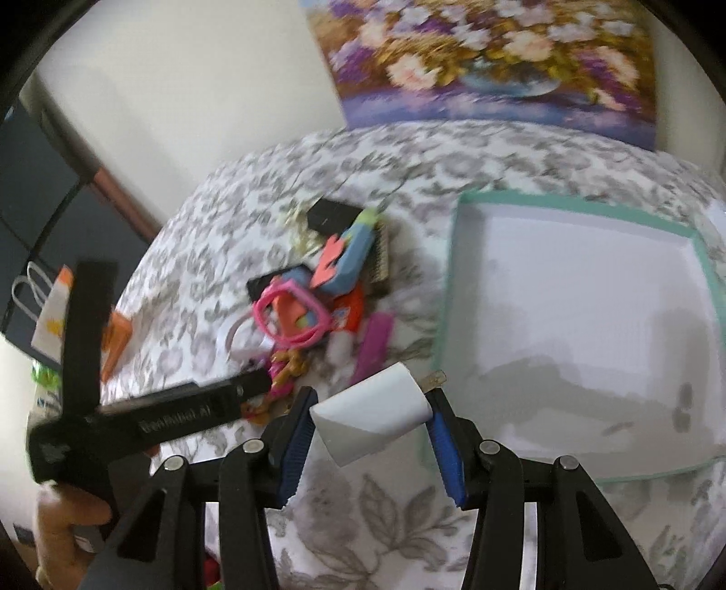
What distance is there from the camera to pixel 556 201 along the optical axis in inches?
7.90

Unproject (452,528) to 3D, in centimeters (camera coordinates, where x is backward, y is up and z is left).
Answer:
(-13.9, -13.7, -5.5)

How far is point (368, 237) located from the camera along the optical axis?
23.5 centimetres

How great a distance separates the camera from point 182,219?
0.543 m

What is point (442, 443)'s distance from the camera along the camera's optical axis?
87 millimetres

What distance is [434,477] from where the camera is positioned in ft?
0.529

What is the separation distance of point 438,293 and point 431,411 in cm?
14.4

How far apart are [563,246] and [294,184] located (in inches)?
15.36

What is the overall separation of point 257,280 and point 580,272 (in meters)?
0.304

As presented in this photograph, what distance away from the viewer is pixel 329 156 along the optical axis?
1.373ft

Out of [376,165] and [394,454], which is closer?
[394,454]

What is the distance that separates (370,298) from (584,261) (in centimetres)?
20.1

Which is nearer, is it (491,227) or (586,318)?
(586,318)

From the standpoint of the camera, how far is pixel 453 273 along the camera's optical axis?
0.227 meters

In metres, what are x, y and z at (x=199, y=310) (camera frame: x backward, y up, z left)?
(-0.328, 0.013, 0.227)

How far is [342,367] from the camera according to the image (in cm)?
22.4

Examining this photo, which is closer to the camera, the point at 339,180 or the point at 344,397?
the point at 344,397

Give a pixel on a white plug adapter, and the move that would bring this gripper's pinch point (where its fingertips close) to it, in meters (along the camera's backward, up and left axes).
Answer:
(377, 413), offset (0.029, 0.002, -0.002)
